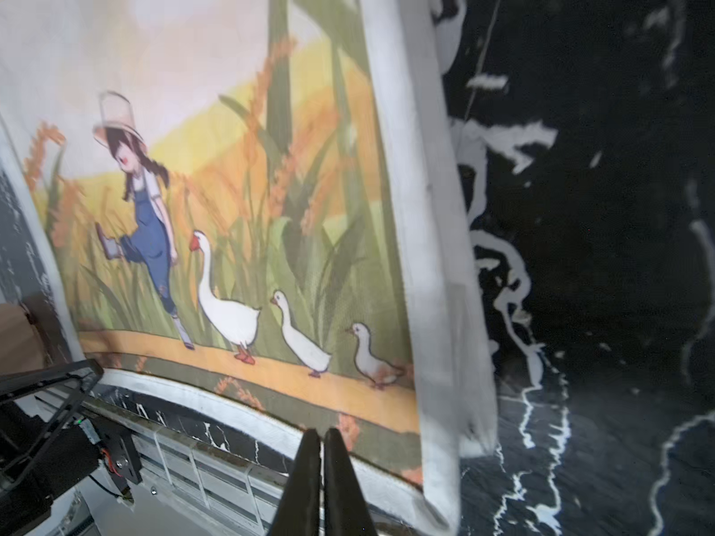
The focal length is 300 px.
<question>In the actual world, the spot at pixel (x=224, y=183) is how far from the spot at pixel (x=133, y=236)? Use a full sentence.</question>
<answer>distance from the spot at pixel (x=224, y=183) to the spot at pixel (x=133, y=236) is roughly 3.8 inches</answer>
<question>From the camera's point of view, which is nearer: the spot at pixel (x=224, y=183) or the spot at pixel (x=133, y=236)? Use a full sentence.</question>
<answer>Of the spot at pixel (x=224, y=183) and the spot at pixel (x=133, y=236), the shallower in depth is the spot at pixel (x=224, y=183).</answer>
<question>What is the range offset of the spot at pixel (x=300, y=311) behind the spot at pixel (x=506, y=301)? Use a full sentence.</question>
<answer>Behind the spot at pixel (x=506, y=301), at a greater camera distance, sits the spot at pixel (x=300, y=311), by 0.8 inches.</answer>
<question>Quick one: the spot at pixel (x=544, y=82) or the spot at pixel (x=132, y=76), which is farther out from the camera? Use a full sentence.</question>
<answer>Of the spot at pixel (x=132, y=76) and the spot at pixel (x=544, y=82), the one sitting further away is the spot at pixel (x=132, y=76).</answer>
